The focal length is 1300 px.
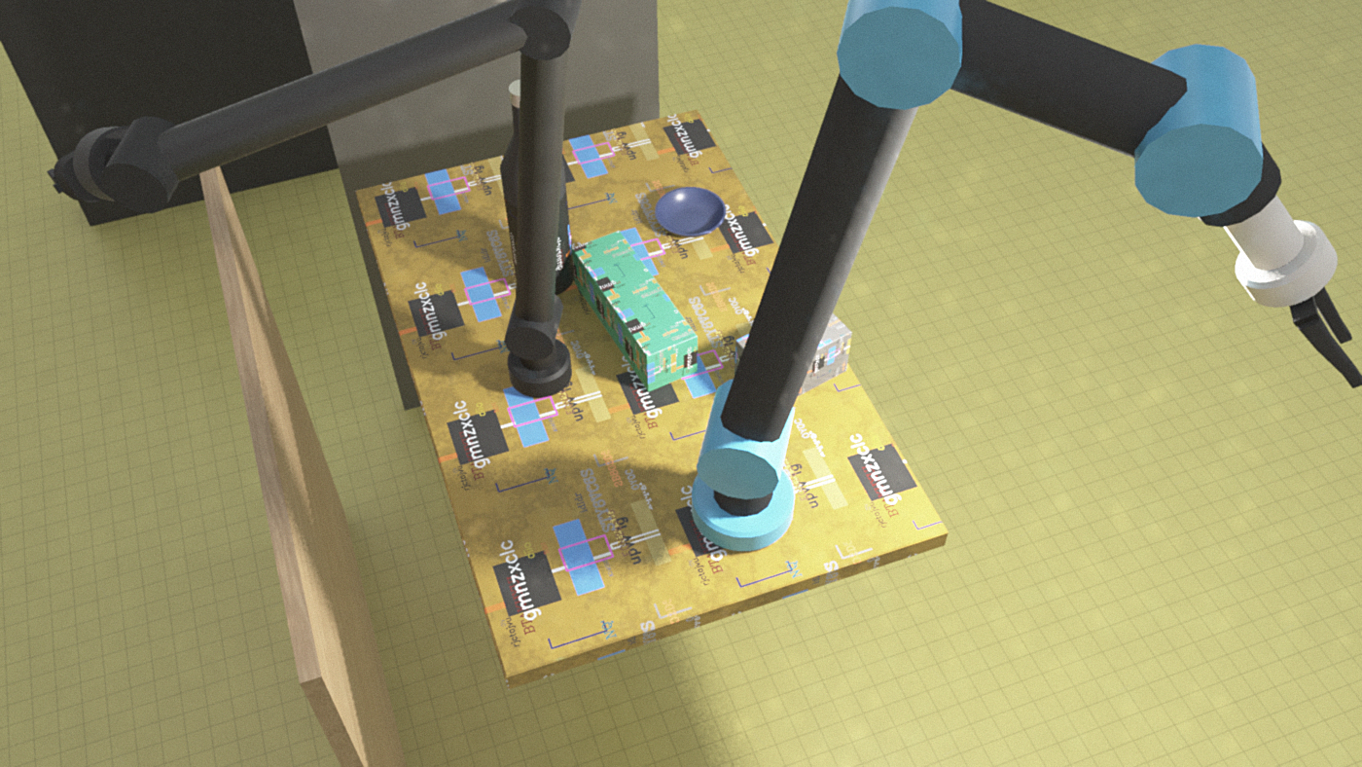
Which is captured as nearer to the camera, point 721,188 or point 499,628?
point 499,628

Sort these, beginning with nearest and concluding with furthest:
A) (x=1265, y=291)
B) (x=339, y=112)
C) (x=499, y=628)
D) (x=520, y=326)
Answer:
1. (x=1265, y=291)
2. (x=339, y=112)
3. (x=499, y=628)
4. (x=520, y=326)

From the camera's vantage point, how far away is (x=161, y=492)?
2.357 meters

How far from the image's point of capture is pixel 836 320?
5.055ft

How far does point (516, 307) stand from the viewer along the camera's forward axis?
1.477m

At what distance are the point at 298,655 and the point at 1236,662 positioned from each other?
5.178 feet

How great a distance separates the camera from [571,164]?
1.832 meters

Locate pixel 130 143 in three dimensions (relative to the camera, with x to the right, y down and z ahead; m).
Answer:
(-0.472, -0.206, 1.117)

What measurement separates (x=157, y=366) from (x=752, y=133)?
137.8cm

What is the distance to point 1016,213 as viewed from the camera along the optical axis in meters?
2.813

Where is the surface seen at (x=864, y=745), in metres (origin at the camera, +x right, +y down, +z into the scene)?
(0.287, 0.566, 2.040)

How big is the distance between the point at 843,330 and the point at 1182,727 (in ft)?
3.283

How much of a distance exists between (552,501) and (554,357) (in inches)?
7.14

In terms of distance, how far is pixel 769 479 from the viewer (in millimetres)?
1321

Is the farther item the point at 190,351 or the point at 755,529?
the point at 190,351

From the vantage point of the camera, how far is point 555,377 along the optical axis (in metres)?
1.540

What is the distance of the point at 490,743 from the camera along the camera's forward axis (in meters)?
2.046

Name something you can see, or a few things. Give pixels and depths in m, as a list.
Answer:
- box [635, 310]: 1.562 m
